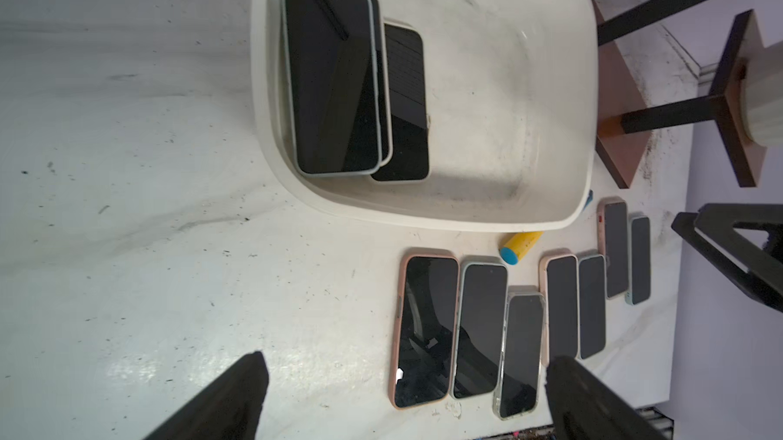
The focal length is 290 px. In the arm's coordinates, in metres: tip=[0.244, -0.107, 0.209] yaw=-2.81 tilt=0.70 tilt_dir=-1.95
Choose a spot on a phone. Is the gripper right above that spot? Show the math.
Phone: pixel (331, 80)
Spot straight below the gripper: (306, 273)
Error right in the picture ≈ 0.014 m
Error up in the picture ≈ 0.157 m
Picture right, in the arm's axes = (cos(yaw), sin(yaw)) = (cos(-2.81), sin(-2.81)) = (-0.946, -0.326)
Picture up, in the arm's axes = (-sin(yaw), cos(yaw)) = (0.326, -0.946)
Move = error right × picture right + error up × picture up = 0.014 × (-0.946, -0.326) + 0.157 × (0.326, -0.946) = (0.038, -0.153) m
New position = tip + move = (0.244, -0.107) + (0.038, -0.153) = (0.282, -0.260) m
Distance to move = √(0.038² + (-0.153)²) = 0.158 m
Lined up (within 0.02 m)? 0.158 ≥ 0.02, so no
